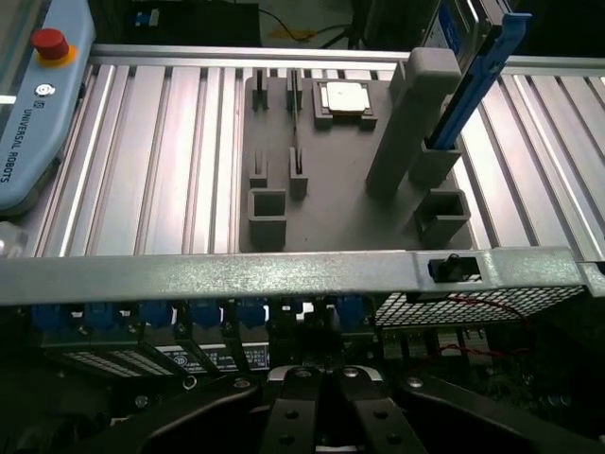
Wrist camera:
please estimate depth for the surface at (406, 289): 13.3 centimeters.
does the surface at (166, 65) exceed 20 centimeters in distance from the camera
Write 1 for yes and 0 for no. 1
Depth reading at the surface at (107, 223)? 32.5 centimeters.
